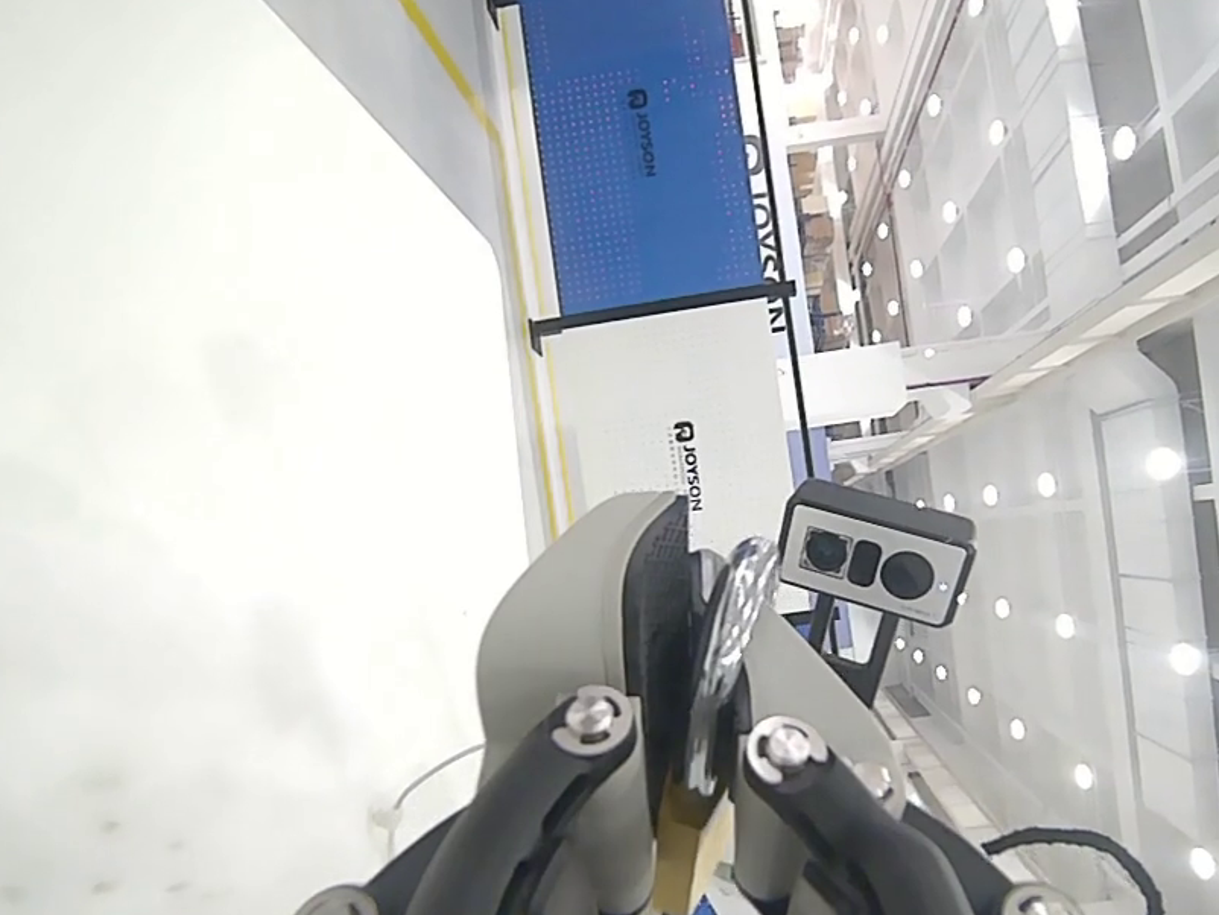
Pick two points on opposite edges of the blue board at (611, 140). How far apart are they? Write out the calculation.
True size ~ 82.2 cm
Edges: (539, 150), (741, 123)
Size in pixels = sqrt((741 - 539)**2 + (150 - 123)**2) = 204 px
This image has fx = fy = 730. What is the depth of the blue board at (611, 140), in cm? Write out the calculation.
Distance from the camera = focal length * true size / size in pixels = 730 * 82.2 / 204 = 294.1 cm
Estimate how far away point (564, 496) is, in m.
3.151
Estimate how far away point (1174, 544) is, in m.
6.480
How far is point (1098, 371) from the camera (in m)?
7.076
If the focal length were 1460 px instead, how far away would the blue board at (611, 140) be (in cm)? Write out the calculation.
Distance from the camera = focal length * true size / size in pixels = 1460 * 82.2 / 204 = 588.3 cm
